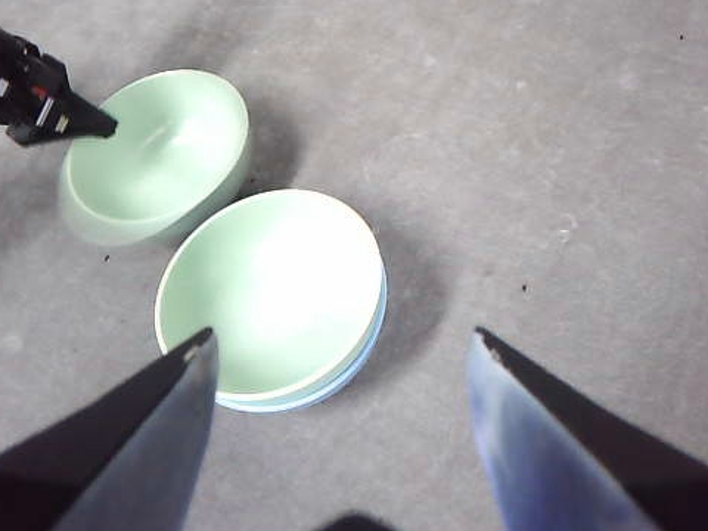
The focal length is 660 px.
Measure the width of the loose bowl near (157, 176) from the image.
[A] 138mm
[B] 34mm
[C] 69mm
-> A
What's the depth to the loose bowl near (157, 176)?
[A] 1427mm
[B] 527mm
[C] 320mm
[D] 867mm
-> B
